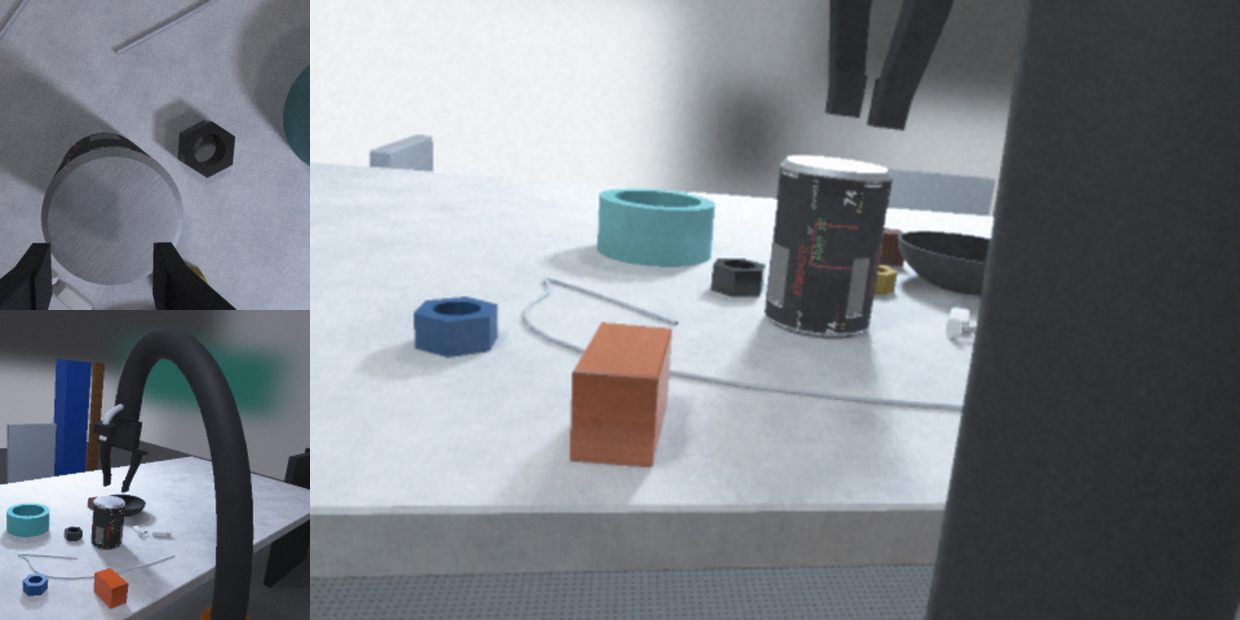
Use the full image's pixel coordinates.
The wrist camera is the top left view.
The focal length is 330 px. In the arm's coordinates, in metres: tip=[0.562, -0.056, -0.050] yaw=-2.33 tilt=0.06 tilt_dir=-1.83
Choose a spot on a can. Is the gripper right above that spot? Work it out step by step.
Can: at (109, 210)
Going straight down, the gripper lands at: (100, 241)
Error right in the picture: about 0.005 m
Error up in the picture: about 0.016 m
Picture right, in the arm's axes = (cos(yaw), sin(yaw)) = (cos(-2.33), sin(-2.33)) = (-0.688, -0.725)
Picture up, in the arm's axes = (-sin(yaw), cos(yaw)) = (0.725, -0.688)
Move = error right * picture right + error up * picture up = 0.005 * (-0.688, -0.725) + 0.016 * (0.725, -0.688) = (0.008, -0.015) m
New position = tip + move = (0.562, -0.056) + (0.008, -0.015) = (0.570, -0.071) m
Length of the move = sqrt(0.008^2 + (-0.015)^2) = 0.017 m
Lined up (within 0.02 m)? 0.017 < 0.02, so yes
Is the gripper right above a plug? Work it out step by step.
Plug: at (73, 298)
Going straight down, the gripper lands at: (100, 241)
Error right in the picture: about -0.019 m
Error up in the picture: about -0.091 m
Picture right, in the arm's axes = (cos(yaw), sin(yaw)) = (cos(-2.33), sin(-2.33)) = (-0.688, -0.725)
Picture up, in the arm's axes = (-sin(yaw), cos(yaw)) = (0.725, -0.688)
Move = error right * picture right + error up * picture up = -0.019 * (-0.688, -0.725) + (-0.091) * (0.725, -0.688) = (-0.053, 0.076) m
New position = tip + move = (0.562, -0.056) + (-0.053, 0.076) = (0.509, 0.020) m
Length of the move = sqrt((-0.053)^2 + 0.076^2) = 0.093 m
Lined up (within 0.02 m)? 0.093 >= 0.02, so no
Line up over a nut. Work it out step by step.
Nut: at (219, 153)
Going straight down, the gripper lands at: (100, 241)
Error right in the picture: about 0.099 m
Error up in the picture: about 0.031 m
Picture right, in the arm's axes = (cos(yaw), sin(yaw)) = (cos(-2.33), sin(-2.33)) = (-0.688, -0.725)
Picture up, in the arm's axes = (-sin(yaw), cos(yaw)) = (0.725, -0.688)
Move = error right * picture right + error up * picture up = 0.099 * (-0.688, -0.725) + 0.031 * (0.725, -0.688) = (-0.046, -0.093) m
New position = tip + move = (0.562, -0.056) + (-0.046, -0.093) = (0.516, -0.149) m
Length of the move = sqrt((-0.046)^2 + (-0.093)^2) = 0.104 m
Already lined up (within 0.02 m)? 0.104 >= 0.02, so no
